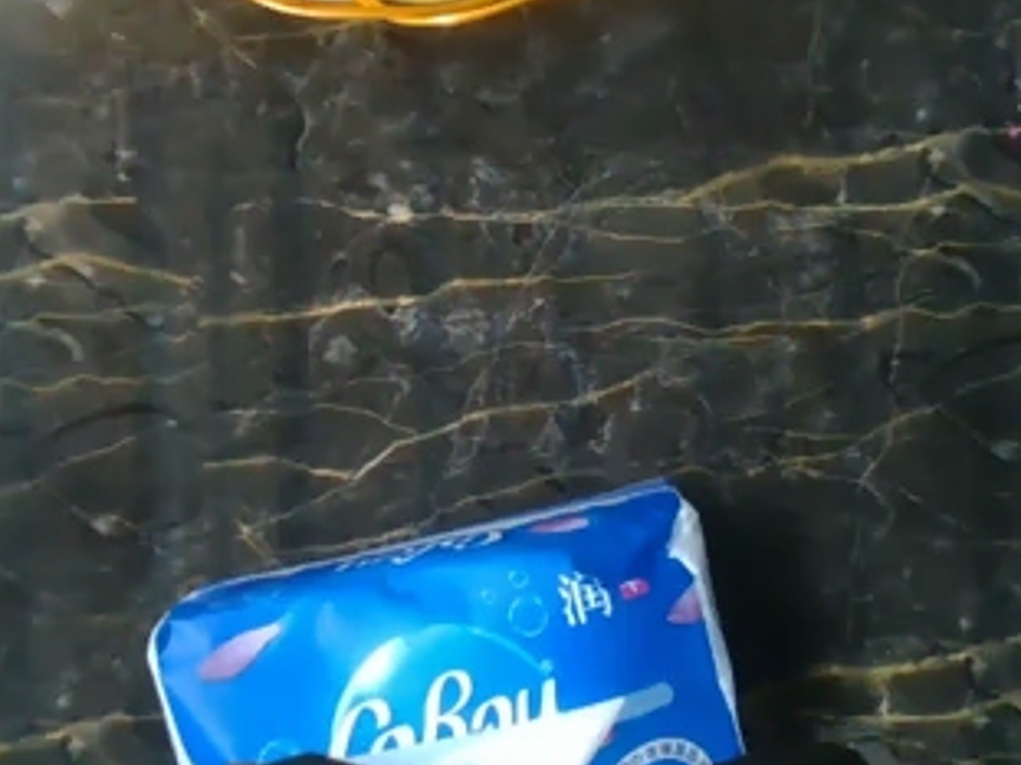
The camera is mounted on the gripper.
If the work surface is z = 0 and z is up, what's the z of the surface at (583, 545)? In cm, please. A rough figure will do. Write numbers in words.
Four centimetres.
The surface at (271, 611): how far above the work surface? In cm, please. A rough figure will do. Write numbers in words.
Four centimetres.
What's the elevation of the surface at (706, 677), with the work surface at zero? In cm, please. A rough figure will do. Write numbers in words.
Five centimetres.
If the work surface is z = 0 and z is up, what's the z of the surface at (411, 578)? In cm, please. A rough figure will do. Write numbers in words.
Four centimetres.
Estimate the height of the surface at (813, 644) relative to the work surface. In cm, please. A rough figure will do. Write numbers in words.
Zero centimetres.
